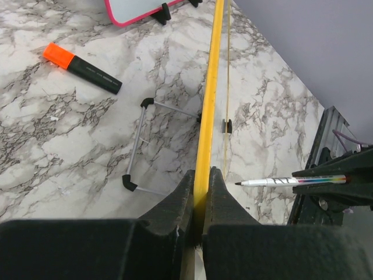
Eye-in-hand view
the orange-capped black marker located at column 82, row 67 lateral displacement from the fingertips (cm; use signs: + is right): -18
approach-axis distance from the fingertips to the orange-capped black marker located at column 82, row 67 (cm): 23
